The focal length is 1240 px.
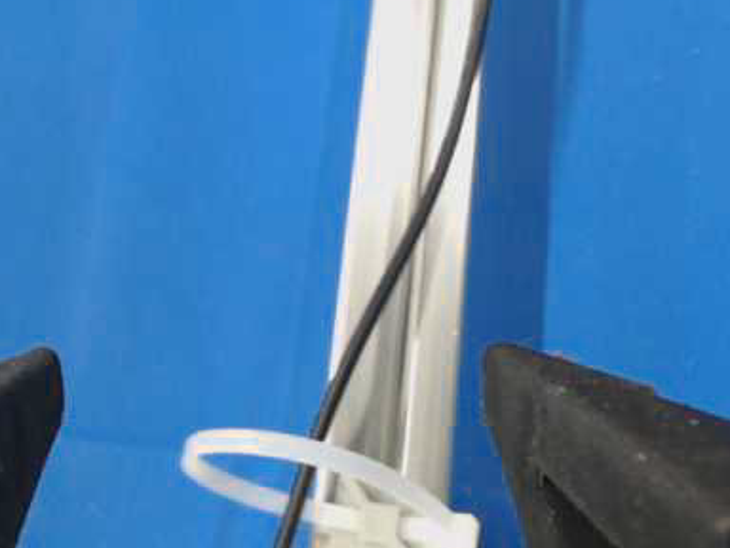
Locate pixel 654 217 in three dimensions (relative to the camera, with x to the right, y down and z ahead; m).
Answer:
(0.075, -0.015, 0.329)

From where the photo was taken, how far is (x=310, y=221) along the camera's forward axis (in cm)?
32.6

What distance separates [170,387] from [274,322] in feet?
0.103

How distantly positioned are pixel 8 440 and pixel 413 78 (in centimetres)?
20.0

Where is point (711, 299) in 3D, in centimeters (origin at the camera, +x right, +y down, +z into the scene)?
(8.8, 0.7, 32.0)

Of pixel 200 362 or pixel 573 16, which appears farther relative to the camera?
pixel 573 16

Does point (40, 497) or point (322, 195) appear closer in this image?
point (40, 497)

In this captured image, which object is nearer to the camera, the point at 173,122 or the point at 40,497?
the point at 40,497

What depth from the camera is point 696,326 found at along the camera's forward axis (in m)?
0.316

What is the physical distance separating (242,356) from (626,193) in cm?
11.0

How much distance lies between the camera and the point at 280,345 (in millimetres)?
312

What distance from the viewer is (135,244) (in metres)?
0.323

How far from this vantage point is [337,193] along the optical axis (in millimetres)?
330

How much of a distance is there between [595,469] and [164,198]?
230mm

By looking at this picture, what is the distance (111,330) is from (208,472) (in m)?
0.080

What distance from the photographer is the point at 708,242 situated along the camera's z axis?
32.6 centimetres

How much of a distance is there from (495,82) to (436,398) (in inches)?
4.10

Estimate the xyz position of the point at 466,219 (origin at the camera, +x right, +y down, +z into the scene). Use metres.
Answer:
(0.024, -0.013, 0.298)

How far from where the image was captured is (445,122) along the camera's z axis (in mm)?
309

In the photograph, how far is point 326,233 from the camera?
0.325 m

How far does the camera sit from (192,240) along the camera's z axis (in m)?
0.323
